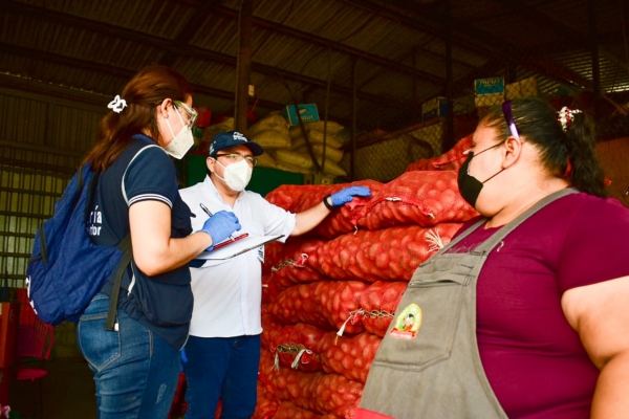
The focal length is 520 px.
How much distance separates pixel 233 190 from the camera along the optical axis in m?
2.59

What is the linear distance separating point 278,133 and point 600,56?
3907 millimetres

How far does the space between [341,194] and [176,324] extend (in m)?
1.11

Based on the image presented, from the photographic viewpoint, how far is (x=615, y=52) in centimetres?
612

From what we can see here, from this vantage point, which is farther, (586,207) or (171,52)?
(171,52)

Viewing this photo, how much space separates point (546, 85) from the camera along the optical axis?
22.7 ft

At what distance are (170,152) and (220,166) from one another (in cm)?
78

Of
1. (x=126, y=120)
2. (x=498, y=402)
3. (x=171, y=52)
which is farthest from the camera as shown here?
(x=171, y=52)

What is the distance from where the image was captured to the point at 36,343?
422 cm

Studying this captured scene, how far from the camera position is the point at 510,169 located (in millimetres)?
1183

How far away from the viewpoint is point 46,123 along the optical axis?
19.8 feet

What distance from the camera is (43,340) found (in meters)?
4.22

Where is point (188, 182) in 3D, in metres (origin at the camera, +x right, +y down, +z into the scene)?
(-1.27, -0.27, 5.22)

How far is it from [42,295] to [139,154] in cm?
49

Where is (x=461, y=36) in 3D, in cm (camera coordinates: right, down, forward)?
(161, -190, 569)

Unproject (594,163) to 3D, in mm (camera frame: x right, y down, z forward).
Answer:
(633, -103, 1173)

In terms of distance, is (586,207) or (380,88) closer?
(586,207)

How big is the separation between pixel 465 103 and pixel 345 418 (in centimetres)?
467

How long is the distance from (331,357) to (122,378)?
3.69ft

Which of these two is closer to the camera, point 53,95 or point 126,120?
point 126,120

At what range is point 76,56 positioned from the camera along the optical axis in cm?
539

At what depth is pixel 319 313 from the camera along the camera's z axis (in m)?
2.52

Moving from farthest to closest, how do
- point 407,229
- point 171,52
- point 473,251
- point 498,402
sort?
1. point 171,52
2. point 407,229
3. point 473,251
4. point 498,402
